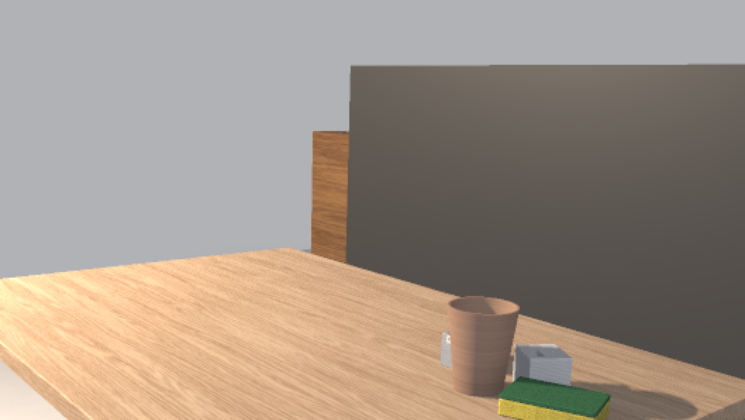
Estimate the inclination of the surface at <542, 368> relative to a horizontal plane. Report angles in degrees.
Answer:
90
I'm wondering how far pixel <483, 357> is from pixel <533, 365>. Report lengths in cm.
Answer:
6.7
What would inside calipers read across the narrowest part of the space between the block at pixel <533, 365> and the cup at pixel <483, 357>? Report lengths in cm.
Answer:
1.7
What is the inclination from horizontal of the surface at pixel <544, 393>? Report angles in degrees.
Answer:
0
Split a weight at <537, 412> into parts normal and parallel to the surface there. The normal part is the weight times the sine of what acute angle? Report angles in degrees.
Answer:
1
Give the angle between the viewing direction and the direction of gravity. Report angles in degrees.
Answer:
82
